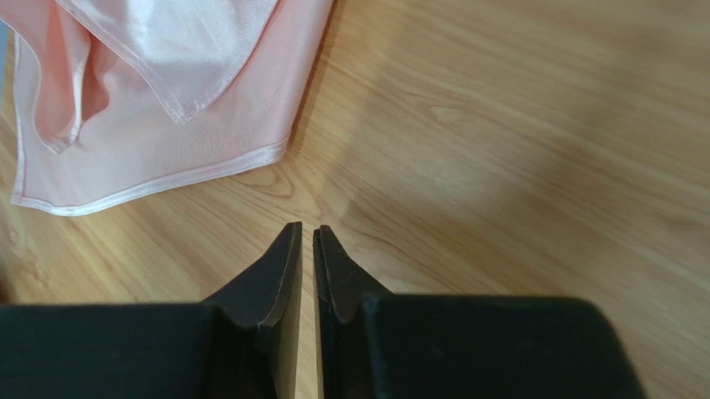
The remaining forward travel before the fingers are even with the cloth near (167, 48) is 4.7 inches.
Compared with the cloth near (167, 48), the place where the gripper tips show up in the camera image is lower.
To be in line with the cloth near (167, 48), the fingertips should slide 3.1 inches to the left.
